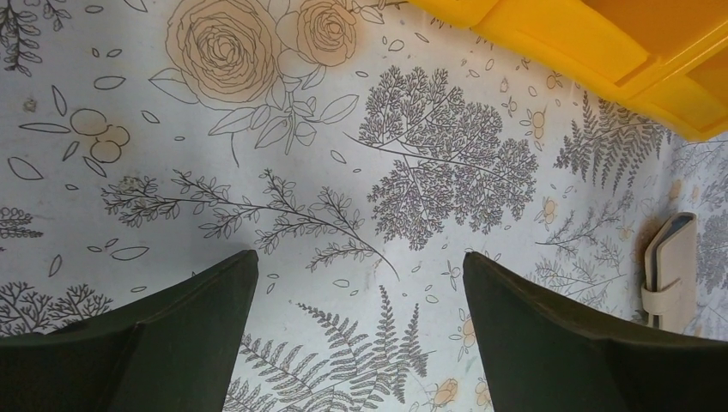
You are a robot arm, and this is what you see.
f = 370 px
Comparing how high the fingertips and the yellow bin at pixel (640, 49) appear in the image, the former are lower.
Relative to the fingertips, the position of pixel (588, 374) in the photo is lower.
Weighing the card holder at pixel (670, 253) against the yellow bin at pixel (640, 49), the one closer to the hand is the yellow bin.
